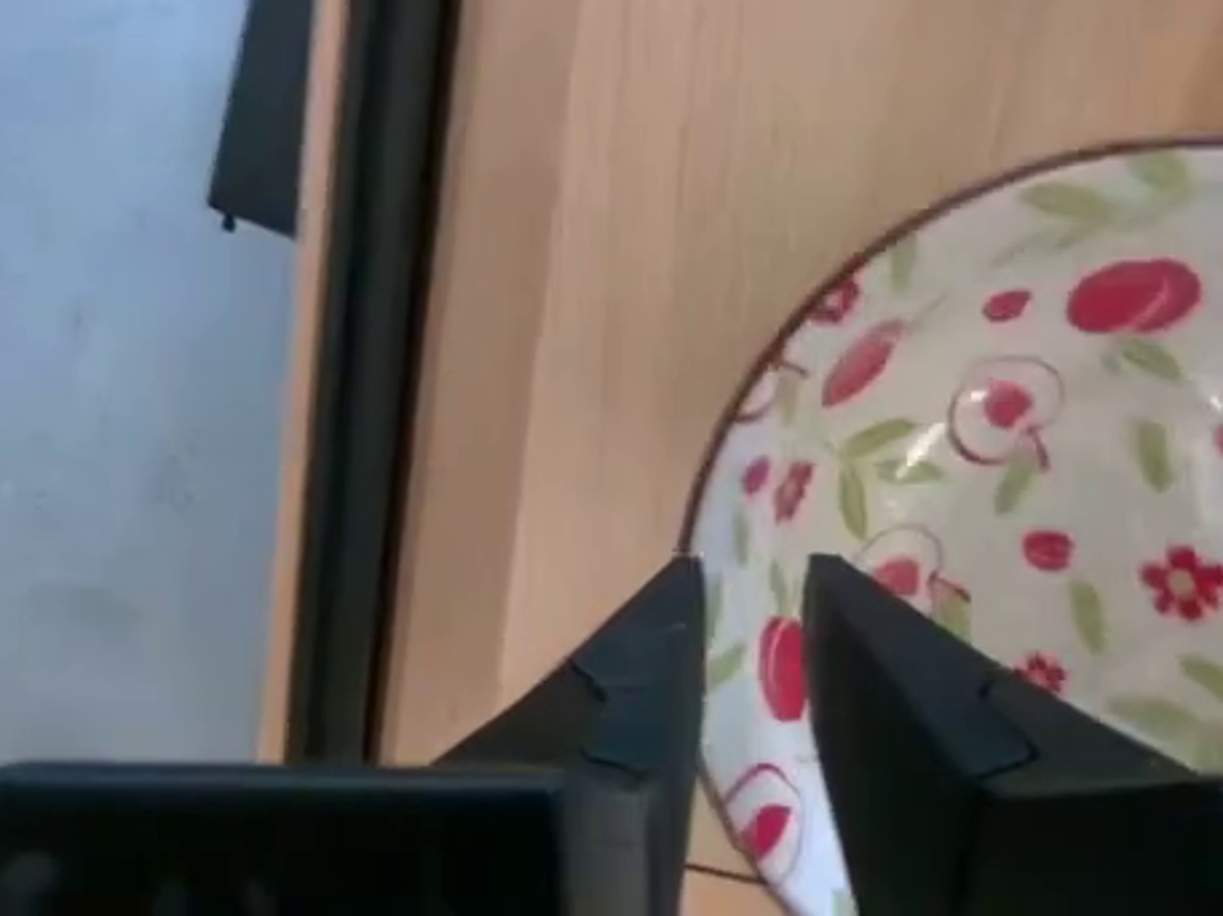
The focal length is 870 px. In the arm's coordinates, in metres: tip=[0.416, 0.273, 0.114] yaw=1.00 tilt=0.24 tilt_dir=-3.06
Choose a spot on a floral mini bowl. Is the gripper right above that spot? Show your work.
Floral mini bowl: pixel (1138, 408)
Spot straight below the gripper: (766, 557)
Offset right in the picture: about 0.057 m
Offset up in the picture: about 0.020 m
Picture right, in the arm's axes = (cos(yaw), sin(yaw)) = (cos(1.00), sin(1.00)) = (0.540, 0.841)
Picture up, in the arm's axes = (-sin(yaw), cos(yaw)) = (-0.841, 0.540)
Move = offset right * picture right + offset up * picture up = 0.057 * (0.540, 0.841) + 0.020 * (-0.841, 0.540) = (0.014, 0.059) m
Target = tip + move = (0.416, 0.273) + (0.014, 0.059) = (0.430, 0.332) m
Length of the move = sqrt(0.014^2 + 0.059^2) = 0.061 m
Lined up (within 0.02 m)? 0.061 >= 0.02, so no
